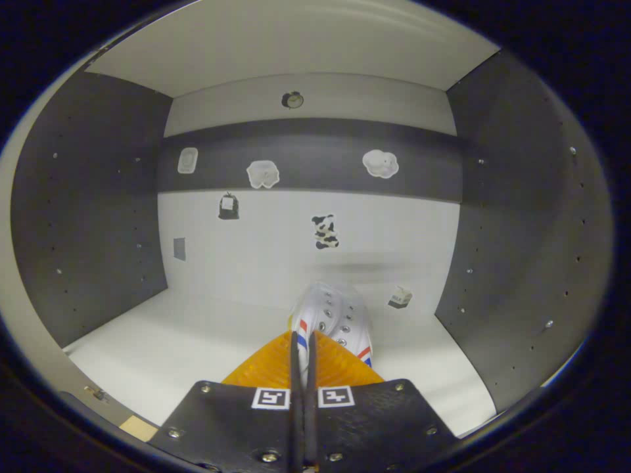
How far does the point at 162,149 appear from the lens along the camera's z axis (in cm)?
27.6

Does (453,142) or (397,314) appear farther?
(397,314)

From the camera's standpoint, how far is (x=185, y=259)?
321mm

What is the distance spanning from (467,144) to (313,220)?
269mm

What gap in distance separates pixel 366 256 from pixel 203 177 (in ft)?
0.932

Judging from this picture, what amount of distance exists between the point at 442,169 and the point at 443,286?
8.10 inches

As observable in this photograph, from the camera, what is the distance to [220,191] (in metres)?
0.290

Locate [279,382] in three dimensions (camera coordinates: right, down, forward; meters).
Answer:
(-0.015, 0.076, 0.074)

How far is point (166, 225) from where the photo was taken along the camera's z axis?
31.0 cm

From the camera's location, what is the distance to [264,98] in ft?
0.826

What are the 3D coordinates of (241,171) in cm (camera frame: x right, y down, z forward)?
(-10.6, -10.8, 28.1)

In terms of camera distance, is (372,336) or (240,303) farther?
(240,303)

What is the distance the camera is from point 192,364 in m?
0.166

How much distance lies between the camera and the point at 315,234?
29.1 centimetres

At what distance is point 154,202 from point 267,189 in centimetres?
21.8

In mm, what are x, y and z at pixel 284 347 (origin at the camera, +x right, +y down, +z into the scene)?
(-18, 78, 113)

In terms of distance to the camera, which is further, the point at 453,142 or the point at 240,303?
the point at 240,303

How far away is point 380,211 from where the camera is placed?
276mm

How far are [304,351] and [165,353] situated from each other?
20.0cm

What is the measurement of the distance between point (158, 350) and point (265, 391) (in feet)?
0.735

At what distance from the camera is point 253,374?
7.9cm
